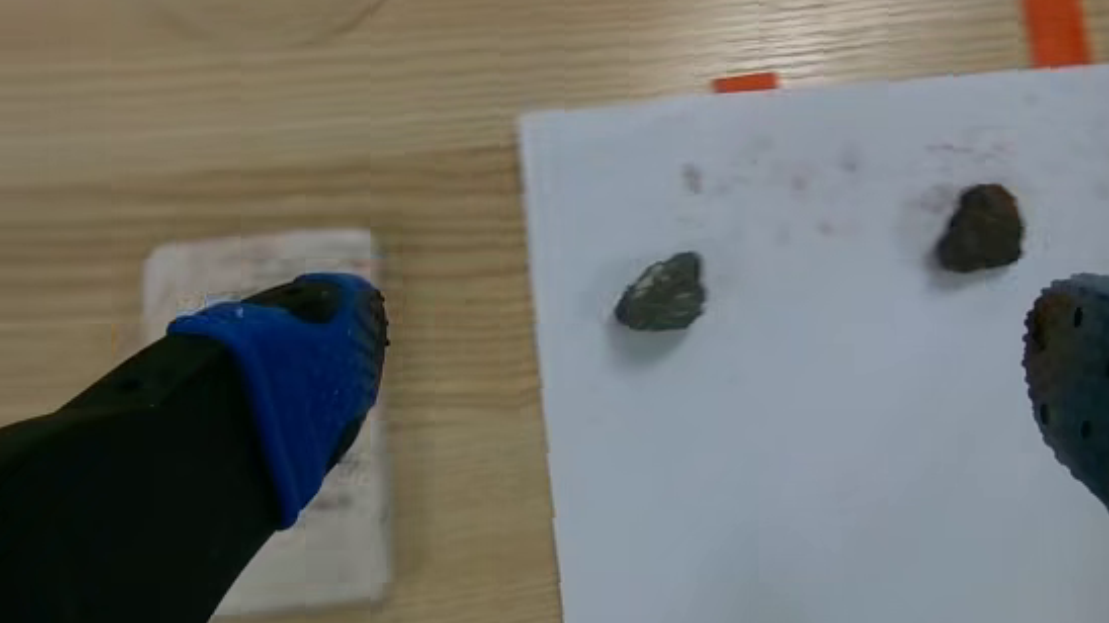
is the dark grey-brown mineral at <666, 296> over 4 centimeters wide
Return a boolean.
False

